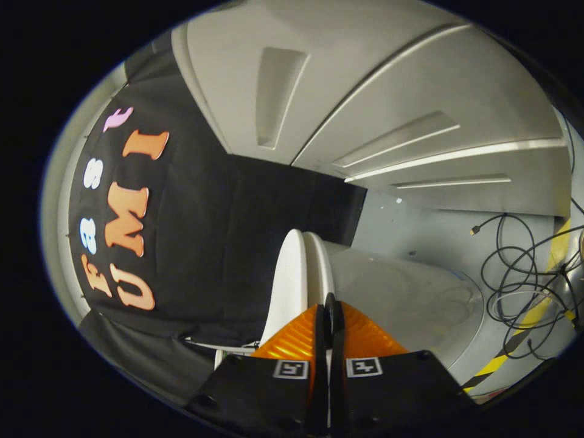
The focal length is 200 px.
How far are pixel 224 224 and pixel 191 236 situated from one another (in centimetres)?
17.7

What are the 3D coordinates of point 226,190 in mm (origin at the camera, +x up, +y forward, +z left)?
(135, 785, 272)

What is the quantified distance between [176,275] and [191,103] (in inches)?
36.24

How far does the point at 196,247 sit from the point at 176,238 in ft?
0.355

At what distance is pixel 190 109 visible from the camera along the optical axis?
0.660 meters

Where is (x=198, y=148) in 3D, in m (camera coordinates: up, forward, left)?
(0.329, 0.719, 0.401)

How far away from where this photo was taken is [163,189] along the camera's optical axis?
0.741m

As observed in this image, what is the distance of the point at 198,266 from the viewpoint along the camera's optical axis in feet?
2.815

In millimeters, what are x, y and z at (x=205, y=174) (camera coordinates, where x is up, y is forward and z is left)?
(209, 754, 365)

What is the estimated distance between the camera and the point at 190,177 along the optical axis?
2.451ft

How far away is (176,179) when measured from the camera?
2.426 feet

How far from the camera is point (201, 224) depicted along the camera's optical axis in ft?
2.653

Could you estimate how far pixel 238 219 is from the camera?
826 millimetres

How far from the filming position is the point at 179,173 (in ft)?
2.409

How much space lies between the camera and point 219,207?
0.801 meters
